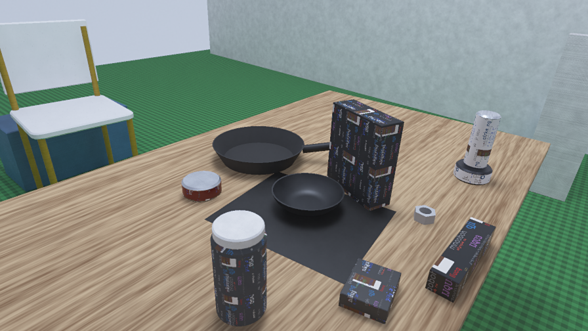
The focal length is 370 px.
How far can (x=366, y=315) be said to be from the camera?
0.540m

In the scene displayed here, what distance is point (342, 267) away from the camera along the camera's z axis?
0.632 m

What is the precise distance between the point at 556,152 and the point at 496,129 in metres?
1.534

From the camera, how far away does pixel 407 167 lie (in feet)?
3.221

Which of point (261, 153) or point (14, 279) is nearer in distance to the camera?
point (14, 279)

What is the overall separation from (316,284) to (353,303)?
7.4 cm

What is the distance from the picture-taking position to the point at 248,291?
0.488m

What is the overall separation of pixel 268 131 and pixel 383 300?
651 millimetres

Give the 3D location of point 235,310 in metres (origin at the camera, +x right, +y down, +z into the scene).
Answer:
(-0.079, 0.195, 0.499)

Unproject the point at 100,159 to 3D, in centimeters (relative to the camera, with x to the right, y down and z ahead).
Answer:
(-117.4, -3.4, 226.5)

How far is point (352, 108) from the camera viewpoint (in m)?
0.787

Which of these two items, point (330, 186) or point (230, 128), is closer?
point (330, 186)

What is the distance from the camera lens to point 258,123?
1229 millimetres

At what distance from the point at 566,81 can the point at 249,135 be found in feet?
5.832

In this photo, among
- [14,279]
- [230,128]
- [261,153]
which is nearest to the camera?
[14,279]

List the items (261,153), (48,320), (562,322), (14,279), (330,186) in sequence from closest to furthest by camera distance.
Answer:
(48,320) < (14,279) < (330,186) < (261,153) < (562,322)

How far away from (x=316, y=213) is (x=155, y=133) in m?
2.343

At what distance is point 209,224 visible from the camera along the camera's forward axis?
0.728 metres

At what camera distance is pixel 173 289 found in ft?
1.887

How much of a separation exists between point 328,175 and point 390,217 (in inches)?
7.61

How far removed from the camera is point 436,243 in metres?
0.699

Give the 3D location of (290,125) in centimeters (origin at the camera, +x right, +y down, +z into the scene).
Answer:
(-1.2, -13.3, 122.8)
